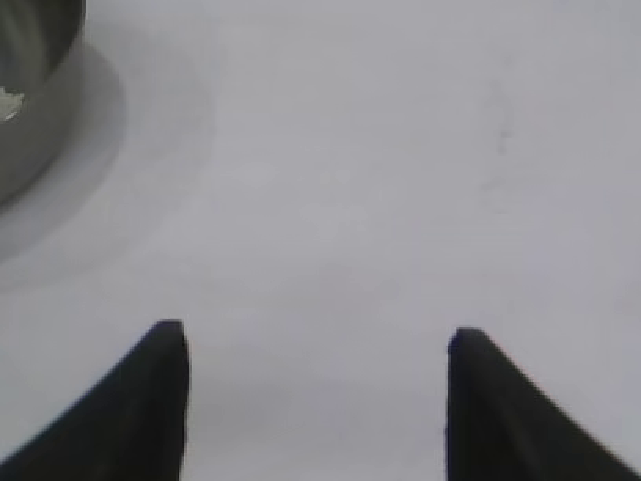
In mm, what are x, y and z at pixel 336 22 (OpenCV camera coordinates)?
(11, -146, 532)

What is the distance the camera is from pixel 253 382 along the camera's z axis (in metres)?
0.377

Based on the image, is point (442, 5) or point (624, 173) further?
point (442, 5)

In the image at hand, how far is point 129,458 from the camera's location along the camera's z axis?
0.293ft

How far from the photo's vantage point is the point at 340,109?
48.1 centimetres

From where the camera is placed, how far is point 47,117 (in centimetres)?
40.8

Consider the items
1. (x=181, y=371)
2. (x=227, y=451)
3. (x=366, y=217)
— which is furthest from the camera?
(x=366, y=217)

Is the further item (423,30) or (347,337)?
(423,30)

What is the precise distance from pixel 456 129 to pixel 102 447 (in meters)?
0.402

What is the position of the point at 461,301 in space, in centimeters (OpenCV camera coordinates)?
(6.8, 2.9, 39.6)

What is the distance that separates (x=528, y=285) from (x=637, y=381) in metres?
0.064

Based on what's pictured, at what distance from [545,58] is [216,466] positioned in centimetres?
31.3

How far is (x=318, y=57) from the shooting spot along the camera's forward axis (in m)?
0.512

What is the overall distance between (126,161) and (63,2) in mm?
99

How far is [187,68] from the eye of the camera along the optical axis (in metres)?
0.513

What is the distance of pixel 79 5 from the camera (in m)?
0.427

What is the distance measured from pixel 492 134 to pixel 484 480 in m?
0.376

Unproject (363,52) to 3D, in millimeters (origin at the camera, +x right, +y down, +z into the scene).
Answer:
(28, -121, 512)

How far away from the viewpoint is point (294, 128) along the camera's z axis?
0.475 m

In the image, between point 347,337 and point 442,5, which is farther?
point 442,5

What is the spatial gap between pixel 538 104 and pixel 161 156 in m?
0.224

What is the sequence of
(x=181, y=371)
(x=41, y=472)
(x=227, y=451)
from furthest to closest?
(x=227, y=451), (x=181, y=371), (x=41, y=472)

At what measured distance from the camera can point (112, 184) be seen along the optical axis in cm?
45.6
